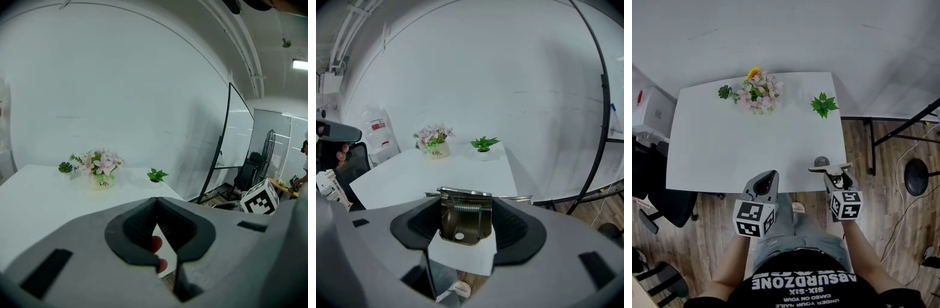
* **the spot at column 535, row 119 minus the spot at column 399, row 199 depth:** 29.4 cm
* **lens-to-brass-coloured spring clip seen at column 465, row 221 distance:** 8.9 cm
* **3D dist the brass-coloured spring clip seen at column 465, row 221 to the spot at column 535, row 119:** 68.8 cm
* **line length the spot at column 506, row 75 to the spot at column 430, row 204:** 72.2 cm
* **lens-to-spot at column 430, row 204 distance:** 8.2 cm
* **camera range to the spot at column 538, row 148:** 58.4 cm
* **the spot at column 506, row 75 vs the spot at column 397, row 200 farther:** the spot at column 506, row 75
